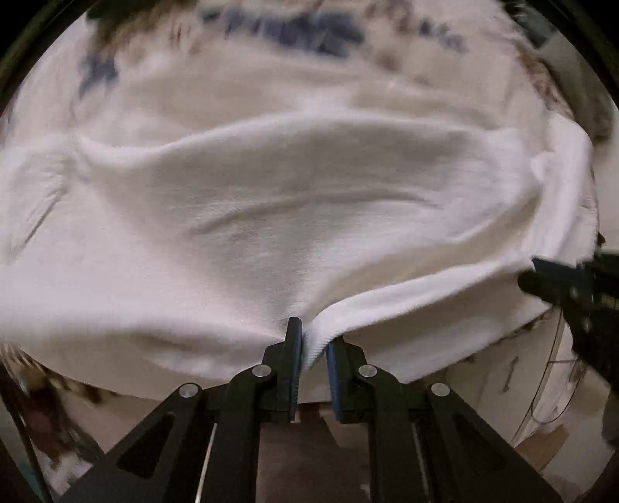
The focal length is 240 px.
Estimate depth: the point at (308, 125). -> 12.0 centimeters
